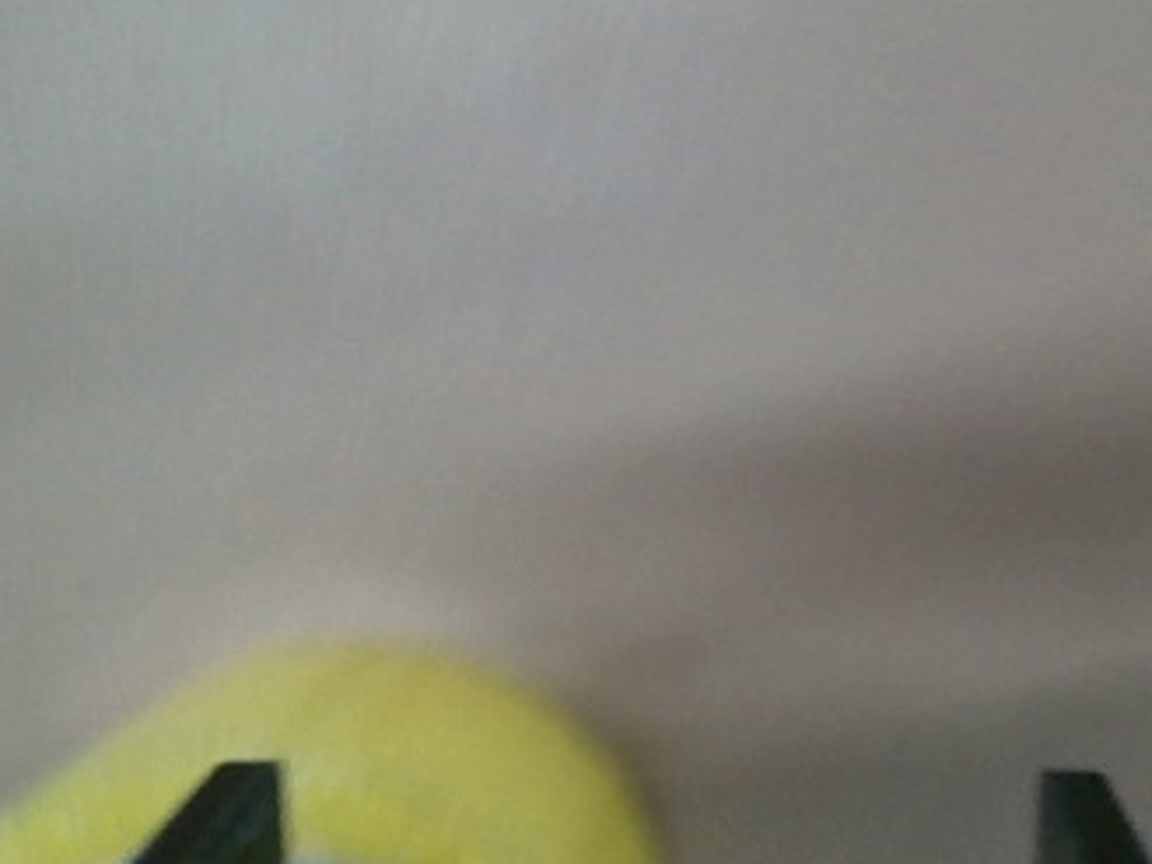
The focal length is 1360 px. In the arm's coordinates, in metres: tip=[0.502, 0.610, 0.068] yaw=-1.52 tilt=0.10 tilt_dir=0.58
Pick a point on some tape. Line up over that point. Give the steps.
Tape: at (456, 799)
Spot straight below the gripper: (720, 642)
Error right in the image ≈ -0.037 m
Error up in the image ≈ -0.012 m
Image right, in the arm's axes = (cos(yaw), sin(yaw)) = (cos(-1.52), sin(-1.52)) = (0.051, -0.999)
Image up, in the arm's axes = (-sin(yaw), cos(yaw)) = (0.999, 0.051)
Move = error right · image right + error up · image up = -0.037 · (0.051, -0.999) + (-0.012) · (0.999, 0.051) = (-0.014, 0.036) m
Target = tip + move = (0.502, 0.610) + (-0.014, 0.036) = (0.488, 0.646) m
Distance to move = √((-0.014)² + 0.036²) = 0.039 m
Lined up to begin with (within 0.02 m)? 0.039 ≥ 0.02, so no
